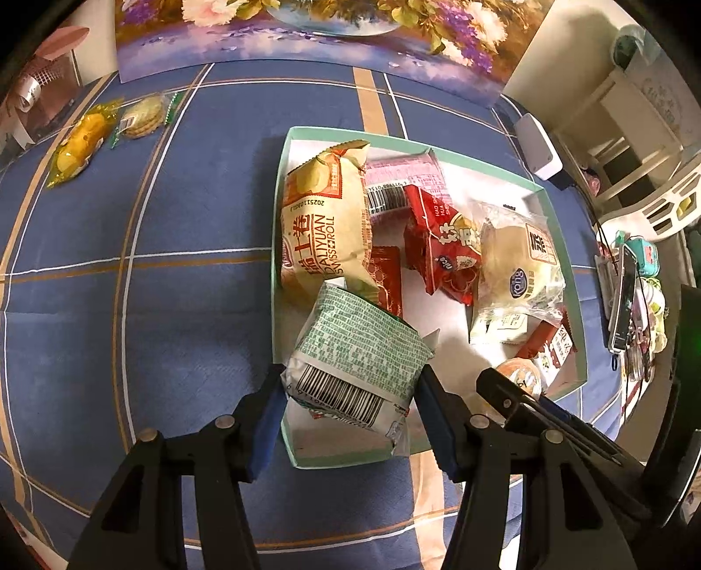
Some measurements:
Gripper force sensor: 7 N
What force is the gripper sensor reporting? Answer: The gripper force sensor reports 7 N.
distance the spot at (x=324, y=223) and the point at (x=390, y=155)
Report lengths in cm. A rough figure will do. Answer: 12
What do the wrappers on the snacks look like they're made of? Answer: Thin, shiny plastic film.
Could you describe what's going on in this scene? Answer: A black gripper reaches over a table with a blue, striped covering, with a green and white packet between its fingers. Below it is a shallow box holding various wrapped snacks, and two more small wrapped items lie off to the left. A floral picture is at the back, and a white chair and some clutter are on the right.
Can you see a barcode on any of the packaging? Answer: Yes, there is a barcode on the packet between the gripper's fingers.
